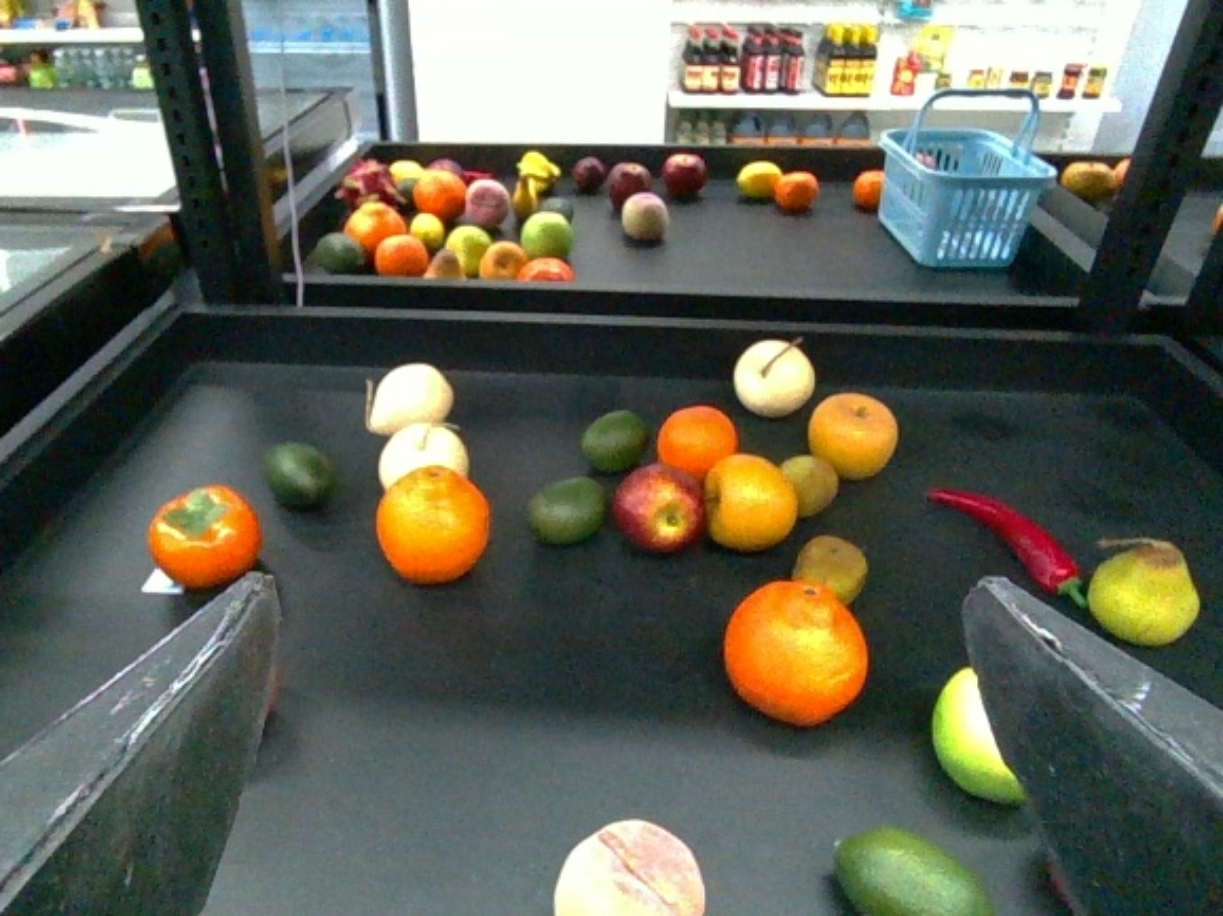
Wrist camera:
<question>Does a 50 mm opening suffice to grasp the orange @ (796, 661) across its width? Reply YES or NO.</question>
<answer>NO.</answer>
<question>Depth-wise, the red chili @ (1056, 572) or the orange @ (796, 661): which comes first?</question>
<answer>The orange.</answer>
